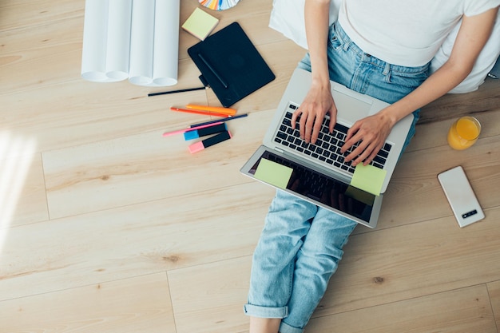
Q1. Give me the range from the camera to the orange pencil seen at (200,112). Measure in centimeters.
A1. 171.8 cm

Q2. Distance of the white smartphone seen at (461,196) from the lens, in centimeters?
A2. 170.4 cm

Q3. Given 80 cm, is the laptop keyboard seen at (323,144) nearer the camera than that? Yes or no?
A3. No

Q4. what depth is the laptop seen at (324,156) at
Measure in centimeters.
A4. 154.3 cm

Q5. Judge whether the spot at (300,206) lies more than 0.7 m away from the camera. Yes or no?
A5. Yes

